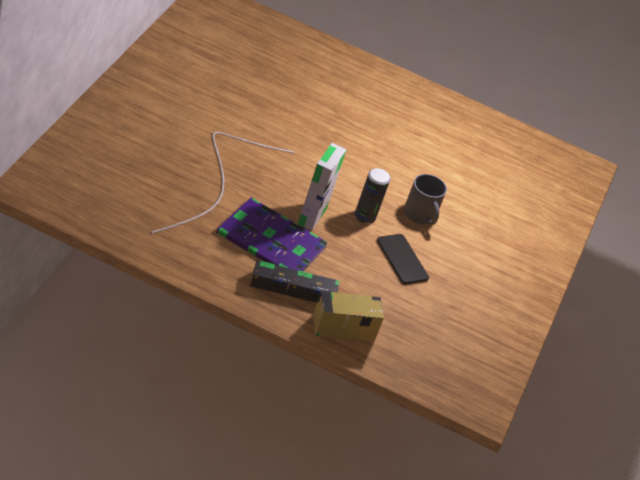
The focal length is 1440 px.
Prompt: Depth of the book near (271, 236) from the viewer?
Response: about 3.23 m

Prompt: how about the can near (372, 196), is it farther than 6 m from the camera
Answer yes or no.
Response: no

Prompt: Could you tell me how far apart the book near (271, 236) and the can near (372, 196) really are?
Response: about 0.25 m

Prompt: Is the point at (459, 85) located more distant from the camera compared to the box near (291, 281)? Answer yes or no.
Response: yes

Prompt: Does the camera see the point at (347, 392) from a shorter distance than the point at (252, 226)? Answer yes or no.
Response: no

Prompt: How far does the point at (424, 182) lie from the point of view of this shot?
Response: about 3.41 m

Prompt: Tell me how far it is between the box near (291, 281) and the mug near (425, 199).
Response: about 0.43 m

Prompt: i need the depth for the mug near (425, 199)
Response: about 3.35 m

